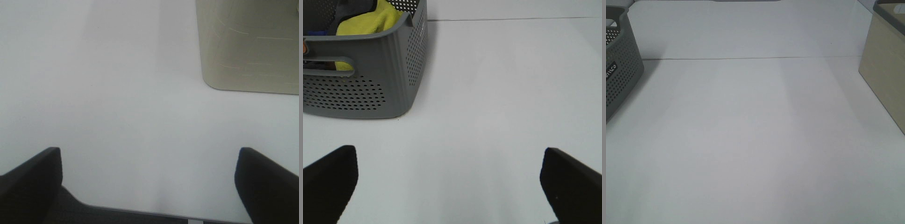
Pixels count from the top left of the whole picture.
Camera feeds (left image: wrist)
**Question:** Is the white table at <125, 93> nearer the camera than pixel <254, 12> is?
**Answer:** No

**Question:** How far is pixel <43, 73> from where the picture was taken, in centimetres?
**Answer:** About 46.3 cm

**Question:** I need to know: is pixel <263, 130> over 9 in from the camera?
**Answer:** Yes

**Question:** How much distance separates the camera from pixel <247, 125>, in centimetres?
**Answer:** About 39.9 cm

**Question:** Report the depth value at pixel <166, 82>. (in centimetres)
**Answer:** About 45.3 cm

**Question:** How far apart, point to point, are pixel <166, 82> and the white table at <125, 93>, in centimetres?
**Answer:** About 6.7 cm

